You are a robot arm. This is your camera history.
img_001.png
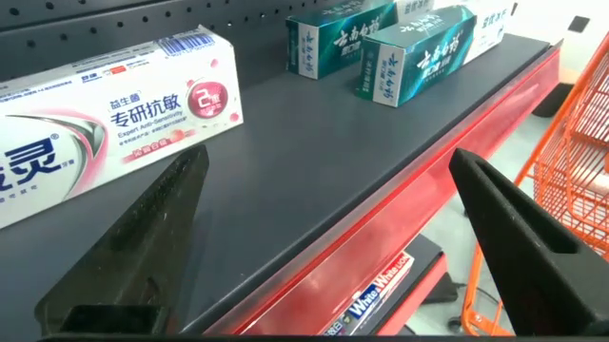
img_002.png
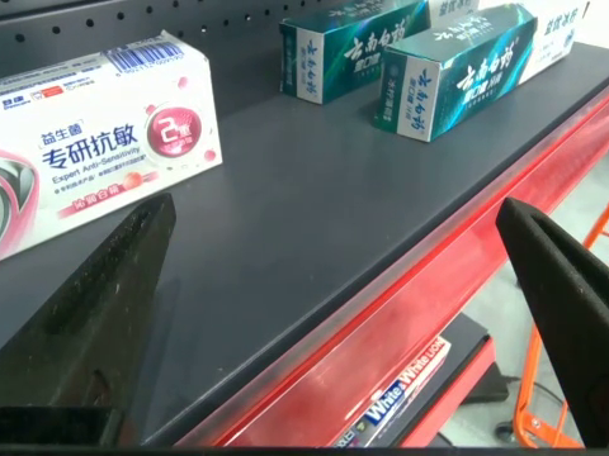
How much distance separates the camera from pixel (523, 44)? about 12.6 inches
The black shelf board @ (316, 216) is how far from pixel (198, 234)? about 2.6 inches
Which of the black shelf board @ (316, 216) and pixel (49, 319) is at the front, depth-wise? pixel (49, 319)
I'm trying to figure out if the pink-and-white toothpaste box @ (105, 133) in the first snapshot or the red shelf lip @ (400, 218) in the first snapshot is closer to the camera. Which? the pink-and-white toothpaste box
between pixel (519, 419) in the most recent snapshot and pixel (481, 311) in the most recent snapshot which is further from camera pixel (481, 311) in the most recent snapshot
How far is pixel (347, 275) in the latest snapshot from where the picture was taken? about 8.1 inches
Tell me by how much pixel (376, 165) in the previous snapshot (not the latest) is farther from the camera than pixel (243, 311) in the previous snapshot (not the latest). about 3.0 inches
